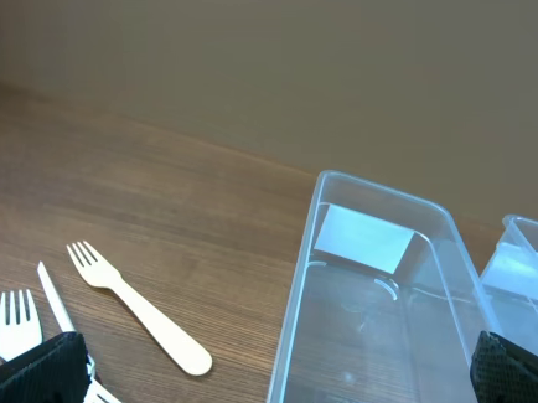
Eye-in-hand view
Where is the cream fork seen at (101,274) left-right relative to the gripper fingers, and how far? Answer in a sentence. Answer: The side offset from the fingertips to the cream fork seen at (101,274) works out to 14.9 centimetres to the left.
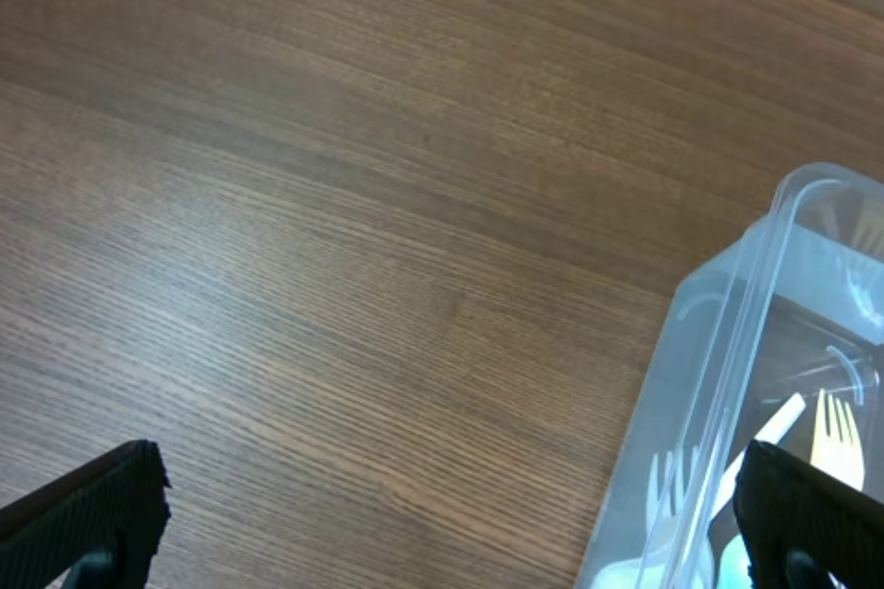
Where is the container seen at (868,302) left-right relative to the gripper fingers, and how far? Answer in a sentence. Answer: The side offset from the fingertips to the container seen at (868,302) works out to 19.0 centimetres to the right.
